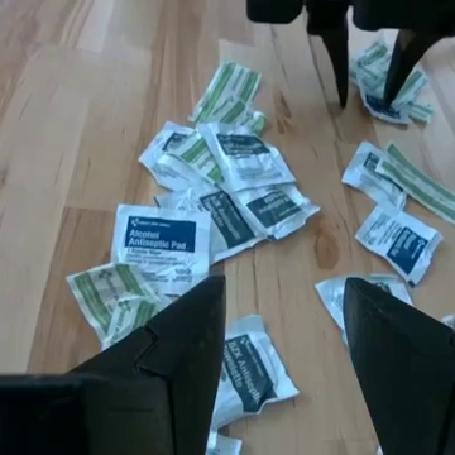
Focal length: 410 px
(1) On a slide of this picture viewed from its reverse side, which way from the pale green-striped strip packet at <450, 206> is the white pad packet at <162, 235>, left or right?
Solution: right
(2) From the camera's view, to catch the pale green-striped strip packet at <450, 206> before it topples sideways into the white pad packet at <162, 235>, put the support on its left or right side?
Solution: left
